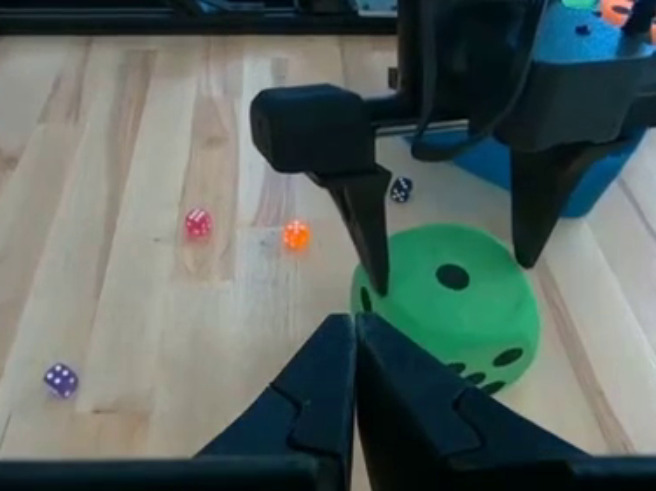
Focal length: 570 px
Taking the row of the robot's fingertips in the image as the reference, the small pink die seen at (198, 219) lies above it.
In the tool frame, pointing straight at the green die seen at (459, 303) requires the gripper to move down.
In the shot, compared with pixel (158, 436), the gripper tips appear higher.
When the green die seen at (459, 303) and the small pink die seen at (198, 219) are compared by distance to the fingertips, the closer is the green die.
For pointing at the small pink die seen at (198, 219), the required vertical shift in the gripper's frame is down.
